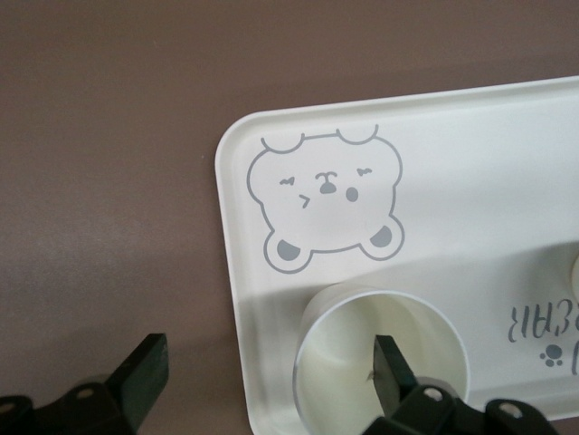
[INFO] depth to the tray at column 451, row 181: 9.3 inches
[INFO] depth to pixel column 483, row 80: 9.5 inches
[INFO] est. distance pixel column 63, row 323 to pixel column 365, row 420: 7.8 inches
